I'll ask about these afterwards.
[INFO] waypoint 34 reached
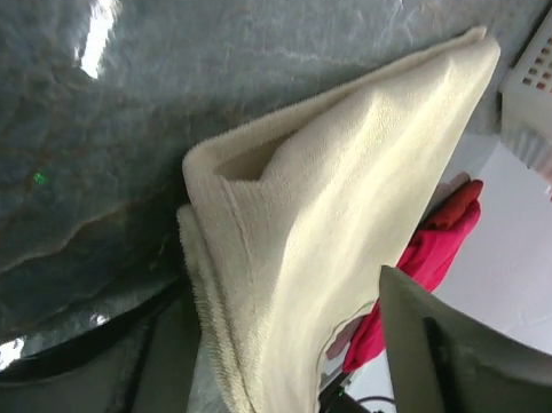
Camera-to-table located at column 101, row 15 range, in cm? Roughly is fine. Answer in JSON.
{"result_cm": 8}

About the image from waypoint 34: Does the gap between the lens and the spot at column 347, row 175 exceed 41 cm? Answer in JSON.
{"result": false}

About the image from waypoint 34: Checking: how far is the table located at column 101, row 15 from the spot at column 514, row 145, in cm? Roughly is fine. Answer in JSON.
{"result_cm": 63}

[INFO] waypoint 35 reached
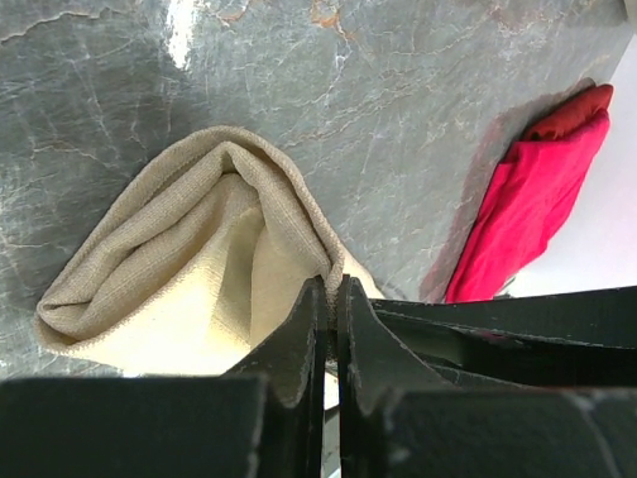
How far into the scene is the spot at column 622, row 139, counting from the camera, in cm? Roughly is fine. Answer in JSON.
{"result_cm": 68}

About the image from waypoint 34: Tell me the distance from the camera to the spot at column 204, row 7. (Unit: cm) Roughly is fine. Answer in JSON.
{"result_cm": 10}

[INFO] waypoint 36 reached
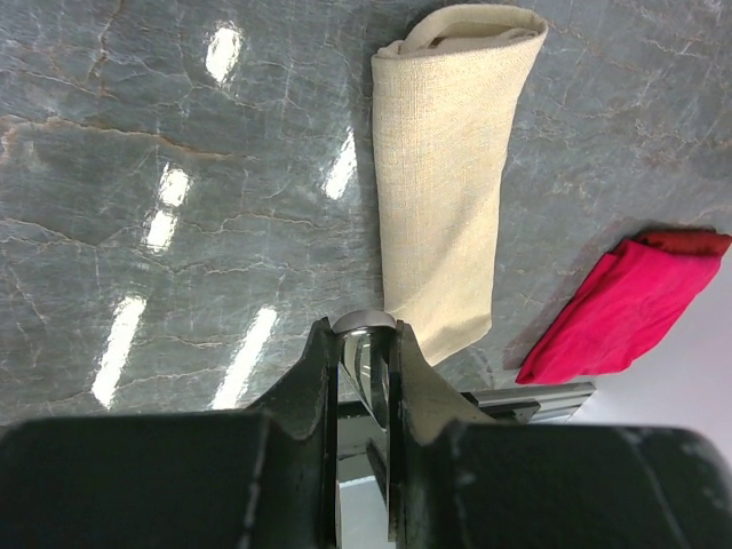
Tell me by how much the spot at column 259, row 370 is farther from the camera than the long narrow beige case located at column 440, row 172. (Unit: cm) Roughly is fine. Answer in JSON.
{"result_cm": 7}

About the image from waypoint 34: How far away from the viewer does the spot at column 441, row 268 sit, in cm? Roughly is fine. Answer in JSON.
{"result_cm": 66}

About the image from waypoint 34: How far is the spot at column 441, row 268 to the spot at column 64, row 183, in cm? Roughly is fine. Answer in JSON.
{"result_cm": 65}

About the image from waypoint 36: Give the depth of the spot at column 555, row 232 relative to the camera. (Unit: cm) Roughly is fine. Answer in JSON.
{"result_cm": 40}

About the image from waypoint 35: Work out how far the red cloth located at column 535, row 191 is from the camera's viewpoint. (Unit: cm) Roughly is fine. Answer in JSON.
{"result_cm": 47}

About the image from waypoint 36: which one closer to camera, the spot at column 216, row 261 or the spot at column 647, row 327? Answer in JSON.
{"result": "spot at column 216, row 261"}

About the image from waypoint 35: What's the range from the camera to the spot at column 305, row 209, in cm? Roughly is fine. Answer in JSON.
{"result_cm": 16}

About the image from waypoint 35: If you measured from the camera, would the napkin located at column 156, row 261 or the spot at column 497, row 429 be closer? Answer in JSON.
{"result": "spot at column 497, row 429"}

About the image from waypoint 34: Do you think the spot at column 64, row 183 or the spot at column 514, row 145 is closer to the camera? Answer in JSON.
{"result": "spot at column 64, row 183"}

